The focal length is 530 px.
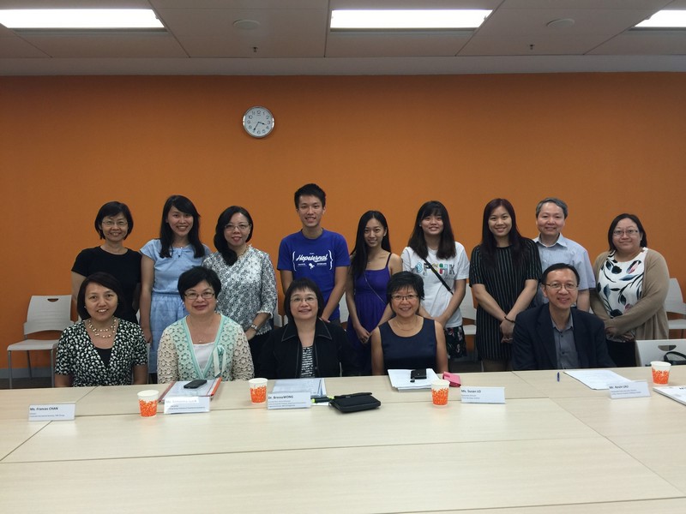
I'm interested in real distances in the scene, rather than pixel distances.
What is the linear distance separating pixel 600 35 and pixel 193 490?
4232 millimetres

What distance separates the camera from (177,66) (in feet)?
15.1

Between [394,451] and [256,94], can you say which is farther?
[256,94]

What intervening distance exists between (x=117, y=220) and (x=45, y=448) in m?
1.77

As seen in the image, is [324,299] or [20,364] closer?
[324,299]

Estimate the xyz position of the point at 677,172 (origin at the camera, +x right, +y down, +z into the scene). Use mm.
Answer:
(3260, -822, 5137)

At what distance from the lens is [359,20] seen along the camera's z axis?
373 centimetres

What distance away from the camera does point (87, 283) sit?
266 cm

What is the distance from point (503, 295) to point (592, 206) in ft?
8.34

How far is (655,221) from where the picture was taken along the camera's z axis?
5.16m

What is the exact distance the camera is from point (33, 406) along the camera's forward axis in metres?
2.05

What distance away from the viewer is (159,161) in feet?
16.1

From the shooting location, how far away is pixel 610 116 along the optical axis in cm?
509

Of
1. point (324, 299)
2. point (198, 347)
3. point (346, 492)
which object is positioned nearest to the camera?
point (346, 492)

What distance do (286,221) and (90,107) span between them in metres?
2.07

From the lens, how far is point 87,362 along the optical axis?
2594mm

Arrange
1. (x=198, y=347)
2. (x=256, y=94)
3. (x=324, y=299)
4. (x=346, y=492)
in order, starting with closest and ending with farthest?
(x=346, y=492)
(x=198, y=347)
(x=324, y=299)
(x=256, y=94)

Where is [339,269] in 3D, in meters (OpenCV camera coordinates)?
(-0.02, 0.08, 3.36)

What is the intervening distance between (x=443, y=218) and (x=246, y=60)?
237 centimetres

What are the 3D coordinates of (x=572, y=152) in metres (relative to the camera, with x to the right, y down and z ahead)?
(2.21, -1.01, 5.09)

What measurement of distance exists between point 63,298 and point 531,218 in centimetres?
449

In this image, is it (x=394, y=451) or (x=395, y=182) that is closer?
(x=394, y=451)

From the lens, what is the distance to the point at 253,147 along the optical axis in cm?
495
